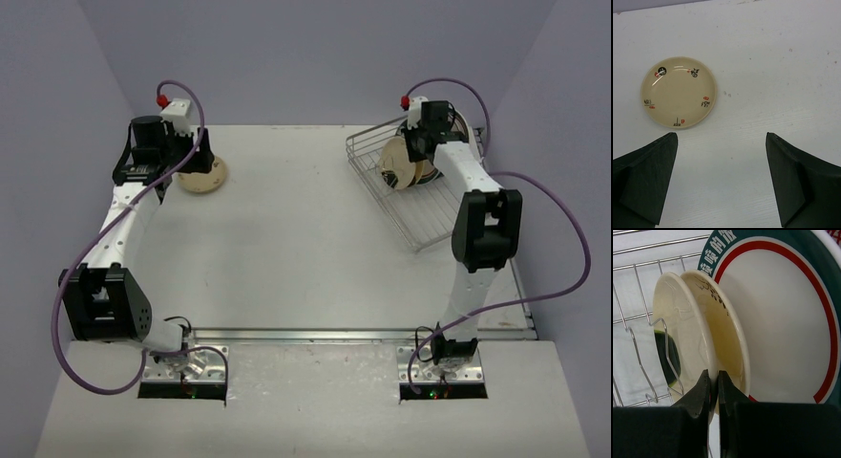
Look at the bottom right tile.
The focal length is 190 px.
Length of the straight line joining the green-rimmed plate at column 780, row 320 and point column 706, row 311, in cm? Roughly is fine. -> ~7 cm
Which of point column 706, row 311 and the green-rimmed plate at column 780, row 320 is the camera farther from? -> Point column 706, row 311
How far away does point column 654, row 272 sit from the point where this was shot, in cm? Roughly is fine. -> ~25 cm
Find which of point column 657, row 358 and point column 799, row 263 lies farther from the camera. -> Point column 657, row 358
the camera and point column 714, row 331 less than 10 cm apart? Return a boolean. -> False
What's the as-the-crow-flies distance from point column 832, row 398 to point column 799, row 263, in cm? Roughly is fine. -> ~9 cm
